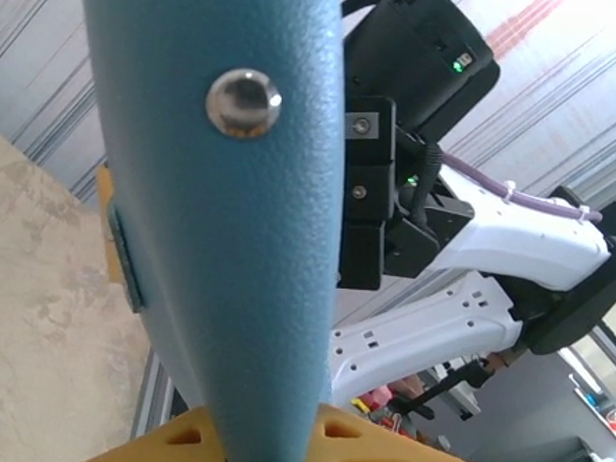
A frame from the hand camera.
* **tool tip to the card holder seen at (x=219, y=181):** 5.7 cm
